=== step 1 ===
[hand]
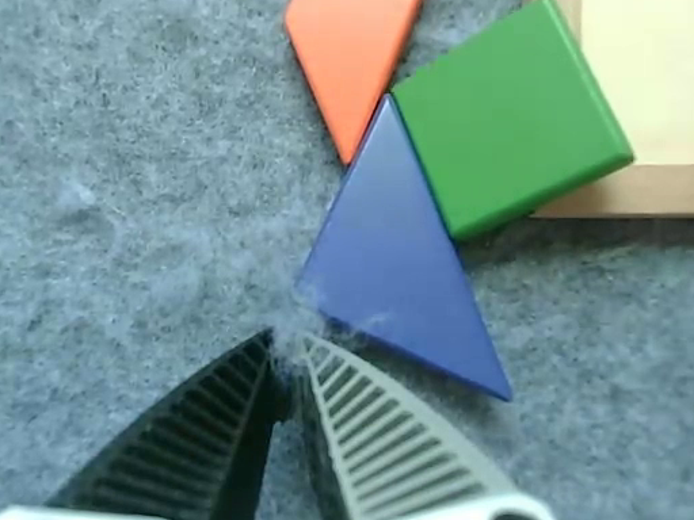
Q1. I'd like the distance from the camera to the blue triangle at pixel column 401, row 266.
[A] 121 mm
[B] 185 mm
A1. A

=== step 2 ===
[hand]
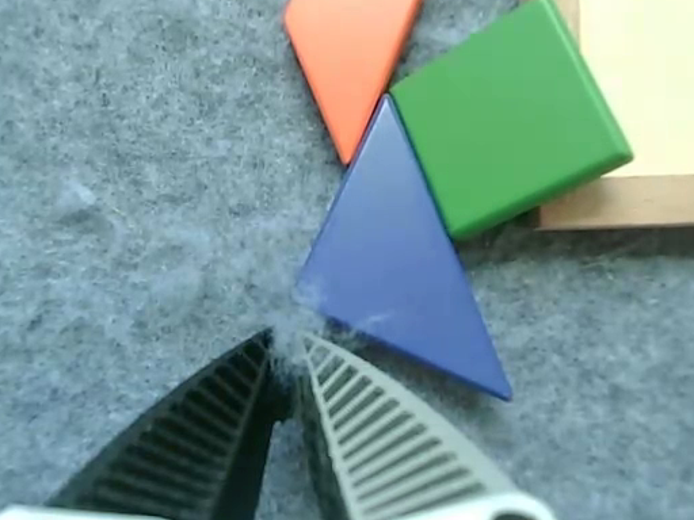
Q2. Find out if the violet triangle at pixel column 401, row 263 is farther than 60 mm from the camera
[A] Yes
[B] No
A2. A

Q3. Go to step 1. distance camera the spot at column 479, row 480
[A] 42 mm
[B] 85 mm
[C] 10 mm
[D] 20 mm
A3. B

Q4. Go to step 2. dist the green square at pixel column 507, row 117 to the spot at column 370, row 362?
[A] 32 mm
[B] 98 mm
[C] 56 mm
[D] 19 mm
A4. C

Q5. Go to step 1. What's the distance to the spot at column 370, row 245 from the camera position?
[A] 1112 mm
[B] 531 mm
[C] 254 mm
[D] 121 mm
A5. D

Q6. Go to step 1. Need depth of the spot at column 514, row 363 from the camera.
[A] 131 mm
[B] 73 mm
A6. A

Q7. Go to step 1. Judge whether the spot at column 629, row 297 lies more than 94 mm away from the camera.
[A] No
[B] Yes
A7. B

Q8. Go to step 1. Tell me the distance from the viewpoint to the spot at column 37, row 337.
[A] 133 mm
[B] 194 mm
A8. A

